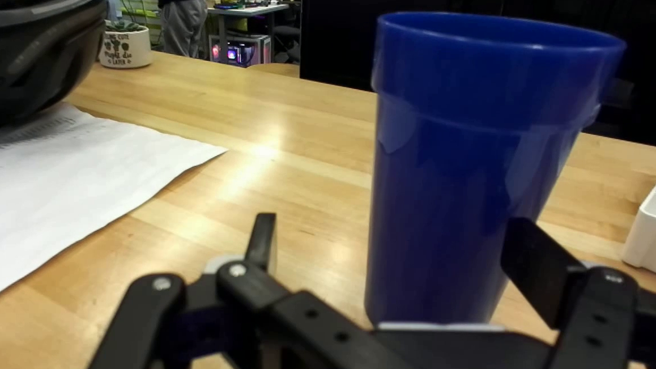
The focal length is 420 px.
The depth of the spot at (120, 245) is 0.26 m.
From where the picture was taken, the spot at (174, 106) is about 0.52 m away.
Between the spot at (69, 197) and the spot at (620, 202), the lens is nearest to the spot at (69, 197).
